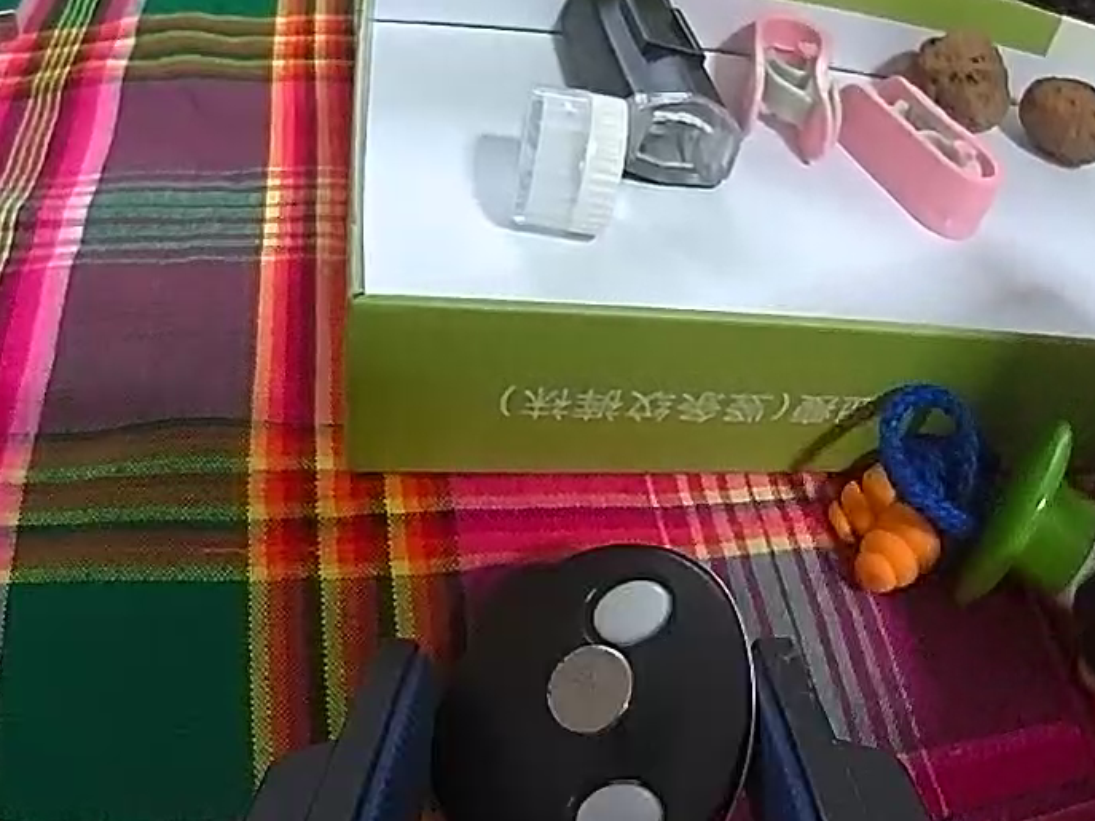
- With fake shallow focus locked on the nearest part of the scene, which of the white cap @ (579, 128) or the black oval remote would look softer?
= the white cap
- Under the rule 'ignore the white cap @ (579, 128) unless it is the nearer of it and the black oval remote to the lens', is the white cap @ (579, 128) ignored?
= yes
